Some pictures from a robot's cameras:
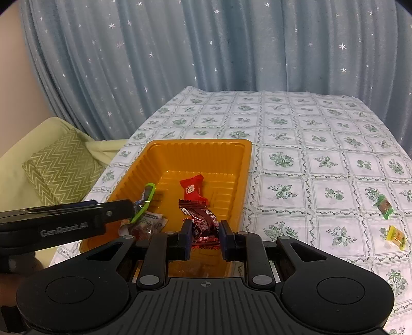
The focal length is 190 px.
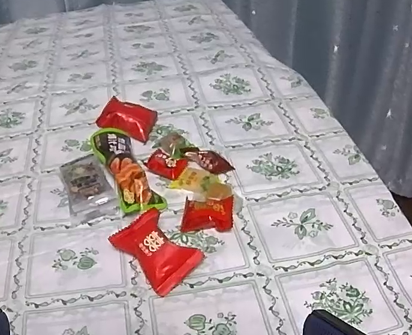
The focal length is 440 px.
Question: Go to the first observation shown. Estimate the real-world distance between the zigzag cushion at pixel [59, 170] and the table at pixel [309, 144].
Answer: Around 111.9 cm, point to point.

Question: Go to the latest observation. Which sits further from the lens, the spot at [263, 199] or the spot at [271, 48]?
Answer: My answer is the spot at [271, 48].

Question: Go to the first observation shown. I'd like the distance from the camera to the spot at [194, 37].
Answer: The camera is 65.8 cm from the spot at [194, 37].

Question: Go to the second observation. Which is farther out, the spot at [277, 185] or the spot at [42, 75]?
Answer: The spot at [42, 75] is further away.

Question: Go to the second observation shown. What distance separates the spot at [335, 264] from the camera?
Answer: Somewhere near 36.5 cm.

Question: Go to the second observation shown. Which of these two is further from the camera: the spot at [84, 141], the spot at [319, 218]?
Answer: I think the spot at [84, 141].

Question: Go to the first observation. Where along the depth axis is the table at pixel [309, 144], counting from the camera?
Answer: The depth is 40.2 cm.

